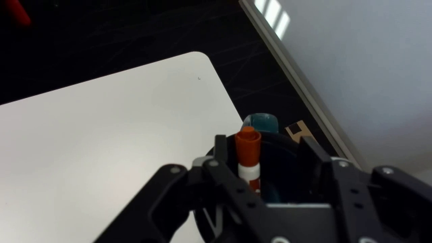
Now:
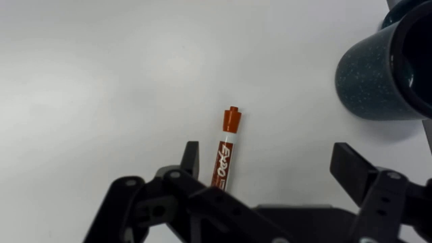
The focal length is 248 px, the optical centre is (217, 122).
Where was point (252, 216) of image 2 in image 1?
on the gripper
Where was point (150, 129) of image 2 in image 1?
out of view
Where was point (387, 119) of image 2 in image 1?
out of view
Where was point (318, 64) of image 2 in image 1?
hidden
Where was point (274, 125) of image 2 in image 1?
out of view
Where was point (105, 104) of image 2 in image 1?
out of view
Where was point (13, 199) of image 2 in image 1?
out of view
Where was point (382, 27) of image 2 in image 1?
hidden
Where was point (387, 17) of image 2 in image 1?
hidden
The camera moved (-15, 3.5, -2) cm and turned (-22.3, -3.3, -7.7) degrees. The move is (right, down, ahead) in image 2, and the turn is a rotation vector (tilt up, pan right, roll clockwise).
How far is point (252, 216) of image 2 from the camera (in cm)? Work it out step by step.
In image 1: it moves with the camera, so can't triangulate
Depth ≈ 8.1 cm
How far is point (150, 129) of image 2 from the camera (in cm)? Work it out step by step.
In image 1: out of view, so can't triangulate
Depth ≈ 27.2 cm
